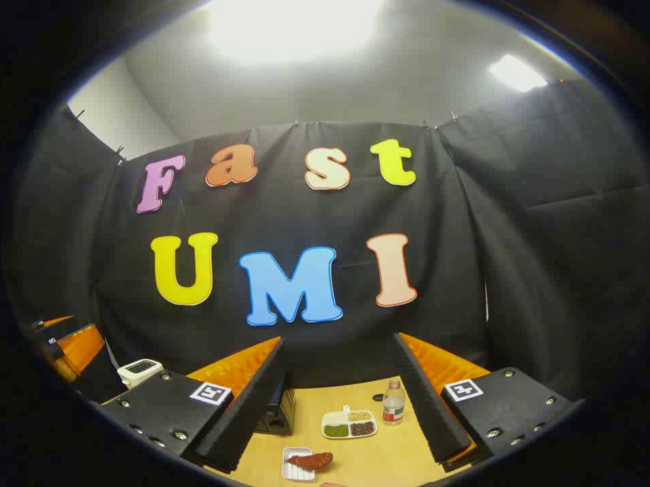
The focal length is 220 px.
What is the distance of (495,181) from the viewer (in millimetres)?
635

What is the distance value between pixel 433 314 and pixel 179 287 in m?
1.010

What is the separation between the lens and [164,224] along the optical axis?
750 mm

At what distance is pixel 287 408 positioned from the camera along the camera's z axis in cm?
42.7

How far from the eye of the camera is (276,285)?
0.748m

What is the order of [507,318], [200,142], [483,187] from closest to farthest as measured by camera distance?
[507,318] → [483,187] → [200,142]

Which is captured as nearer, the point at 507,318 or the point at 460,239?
the point at 507,318

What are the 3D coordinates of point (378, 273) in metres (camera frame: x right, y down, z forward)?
(0.198, 0.126, 0.773)

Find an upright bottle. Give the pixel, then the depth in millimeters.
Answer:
(393, 402), 388 millimeters

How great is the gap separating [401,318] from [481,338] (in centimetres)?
42.0

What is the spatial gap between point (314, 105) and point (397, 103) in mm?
712

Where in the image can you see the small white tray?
(294, 471)

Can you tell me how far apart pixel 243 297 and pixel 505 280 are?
978mm

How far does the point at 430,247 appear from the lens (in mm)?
786

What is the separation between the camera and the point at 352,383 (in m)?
0.677

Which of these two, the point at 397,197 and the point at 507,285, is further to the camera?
the point at 397,197

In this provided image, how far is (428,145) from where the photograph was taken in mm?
920

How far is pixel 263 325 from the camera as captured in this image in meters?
0.713

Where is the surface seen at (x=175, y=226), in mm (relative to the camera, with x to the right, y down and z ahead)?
(-631, -83, 752)
